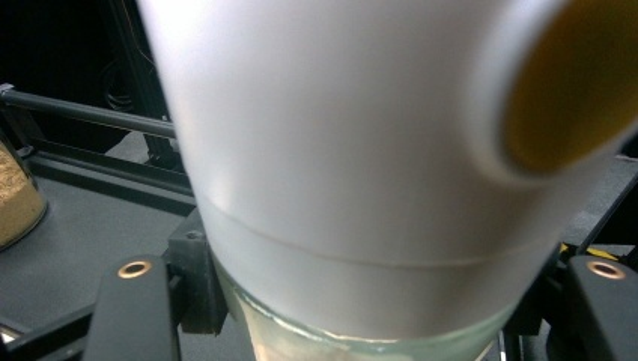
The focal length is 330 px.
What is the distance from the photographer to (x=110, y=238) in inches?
20.80

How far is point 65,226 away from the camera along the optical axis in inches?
21.67

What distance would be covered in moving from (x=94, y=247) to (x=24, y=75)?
99.0 centimetres

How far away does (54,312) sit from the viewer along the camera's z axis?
42.8 centimetres

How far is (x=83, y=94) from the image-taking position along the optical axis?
52.23 inches

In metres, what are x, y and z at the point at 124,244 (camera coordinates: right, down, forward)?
(-0.309, 0.101, 0.519)

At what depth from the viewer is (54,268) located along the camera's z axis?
0.483m

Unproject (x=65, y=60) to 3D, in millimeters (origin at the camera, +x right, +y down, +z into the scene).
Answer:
(-955, -457, 1226)

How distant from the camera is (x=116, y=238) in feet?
1.740

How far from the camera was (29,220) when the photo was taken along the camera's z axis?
0.524 meters

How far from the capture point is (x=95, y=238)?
1.734 ft
